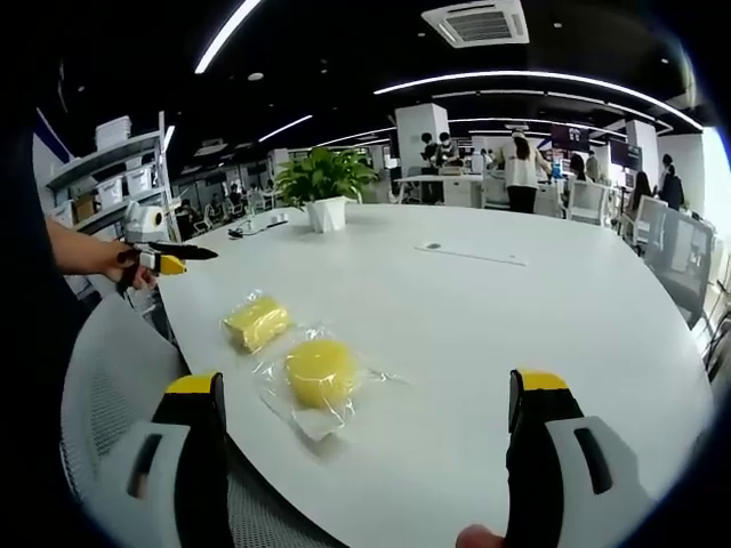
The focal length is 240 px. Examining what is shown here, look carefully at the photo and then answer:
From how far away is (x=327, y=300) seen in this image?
43.4 centimetres

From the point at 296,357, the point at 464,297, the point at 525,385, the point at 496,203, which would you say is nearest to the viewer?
the point at 525,385

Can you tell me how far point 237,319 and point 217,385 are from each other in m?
0.289

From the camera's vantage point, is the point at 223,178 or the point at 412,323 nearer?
the point at 412,323

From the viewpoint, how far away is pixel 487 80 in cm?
307.3

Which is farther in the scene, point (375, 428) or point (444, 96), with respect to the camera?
point (444, 96)

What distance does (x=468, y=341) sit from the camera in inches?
11.35

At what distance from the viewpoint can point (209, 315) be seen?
0.421m

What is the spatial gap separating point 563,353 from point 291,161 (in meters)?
0.935

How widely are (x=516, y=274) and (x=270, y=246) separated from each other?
79.2 centimetres

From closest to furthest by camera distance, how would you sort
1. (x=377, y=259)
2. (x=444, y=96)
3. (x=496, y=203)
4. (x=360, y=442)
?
1. (x=360, y=442)
2. (x=377, y=259)
3. (x=496, y=203)
4. (x=444, y=96)

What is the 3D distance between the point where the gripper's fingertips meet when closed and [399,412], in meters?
0.124

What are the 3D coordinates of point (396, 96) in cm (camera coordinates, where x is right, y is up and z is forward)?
(64.5, 379.7, 426.4)

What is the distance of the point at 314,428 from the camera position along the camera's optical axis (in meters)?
0.199

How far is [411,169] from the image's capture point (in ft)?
16.601

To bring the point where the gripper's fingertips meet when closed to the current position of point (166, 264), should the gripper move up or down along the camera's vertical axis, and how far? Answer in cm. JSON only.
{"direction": "up", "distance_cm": 6.3}

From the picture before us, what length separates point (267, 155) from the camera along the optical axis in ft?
19.004

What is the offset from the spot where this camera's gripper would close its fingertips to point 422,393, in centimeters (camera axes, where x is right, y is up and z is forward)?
(4.7, -7.7, 10.2)

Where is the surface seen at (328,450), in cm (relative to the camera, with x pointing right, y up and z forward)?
(-3.7, -16.9, 17.6)

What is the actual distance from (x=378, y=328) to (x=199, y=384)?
0.287 meters

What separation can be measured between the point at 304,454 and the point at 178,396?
0.542 ft

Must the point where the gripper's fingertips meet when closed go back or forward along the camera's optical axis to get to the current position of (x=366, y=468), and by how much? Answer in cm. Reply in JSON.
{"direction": "forward", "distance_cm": 2.9}

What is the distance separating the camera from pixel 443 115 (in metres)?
4.909

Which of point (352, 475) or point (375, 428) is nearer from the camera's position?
point (352, 475)

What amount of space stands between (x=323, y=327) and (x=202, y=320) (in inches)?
11.01

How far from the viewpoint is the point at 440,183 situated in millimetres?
3452

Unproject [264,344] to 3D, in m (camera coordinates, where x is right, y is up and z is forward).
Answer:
(-0.156, -0.113, 0.328)
